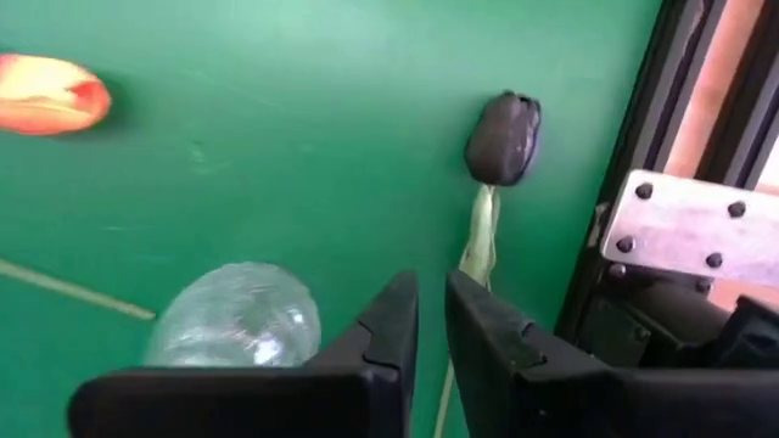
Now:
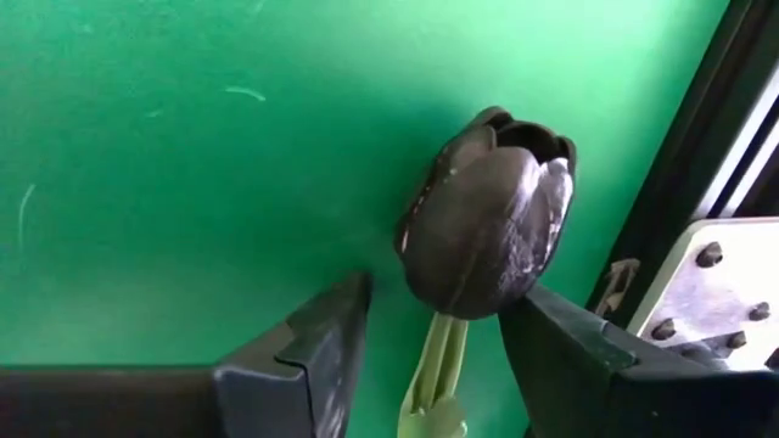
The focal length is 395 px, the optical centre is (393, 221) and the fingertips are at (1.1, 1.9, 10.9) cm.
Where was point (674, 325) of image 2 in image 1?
[633, 243]
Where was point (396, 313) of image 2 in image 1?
[452, 198]
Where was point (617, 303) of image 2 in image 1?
[598, 233]
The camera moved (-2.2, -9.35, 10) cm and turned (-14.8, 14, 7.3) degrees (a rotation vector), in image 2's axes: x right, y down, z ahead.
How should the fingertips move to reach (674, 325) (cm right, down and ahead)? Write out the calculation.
Match in image 1: (633, 243)
Lens distortion: small
Without the rotation = (633, 243) rotated by (14.8, -14, -7.3) degrees = (515, 120)
Shift in y = 120 - 325 = -205 px
Pixels from centre = 120 - 221 = -101 px
Depth = (focal length * move down - pixels from centre * move ahead) / shift = (395 * (-9.35) - (-101) * 10) / (-205) = (-3693.25 - (-1010)) / (-205) = -2683.25 / (-205) = 13.1 cm
Right of the camera ~ 9.5 cm
Down from the camera ~ 3.5 cm
Offset = (right, down, depth) - fingertips = (9.5, 3.5, 13.1) - (1.1, 1.9, 10.9) = (8.4, 1.6, 2.2) cm
Between the fingers? no
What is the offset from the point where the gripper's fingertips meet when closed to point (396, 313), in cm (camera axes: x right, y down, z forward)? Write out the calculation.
Match in image 1: (452, 198)
Lens distortion: small
Without the rotation = (452, 198) rotated by (14.8, -14, -7.3) degrees = (345, 90)
Shift in y = 90 - 313 = -223 px
Pixels from centre = 90 - 221 = -131 px
Depth = (focal length * move down - pixels from centre * move ahead) / shift = (395 * (-9.35) - (-131) * 10) / (-223) = (-3693.25 - (-1310)) / (-223) = -2383.25 / (-223) = 10.7 cm
Right of the camera = (x - centre x) * depth / focal length = (396 - 393) * 10.7 / 395 = 0.1 cm
Down from the camera = (y - centre y) * depth / focal length = (313 - 221) * 10.7 / 395 = 2.5 cm
Offset = (right, down, depth) - fingertips = (0.1, 2.5, 10.7) - (1.1, 1.9, 10.9) = (-1.0, 0.6, -0.2) cm
Between the fingers? yes
